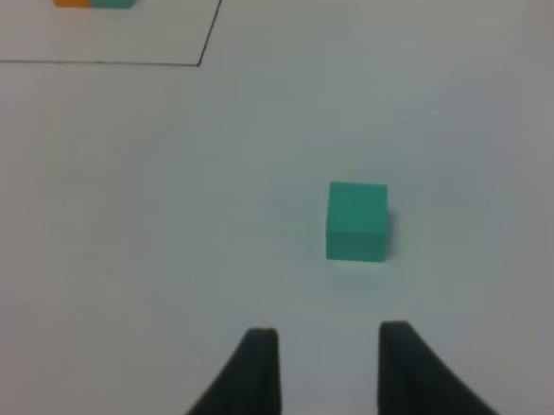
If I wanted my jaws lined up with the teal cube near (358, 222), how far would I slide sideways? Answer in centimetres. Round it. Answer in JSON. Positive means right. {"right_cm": 4}
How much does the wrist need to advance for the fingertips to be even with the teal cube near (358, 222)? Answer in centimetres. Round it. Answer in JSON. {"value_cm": 25}
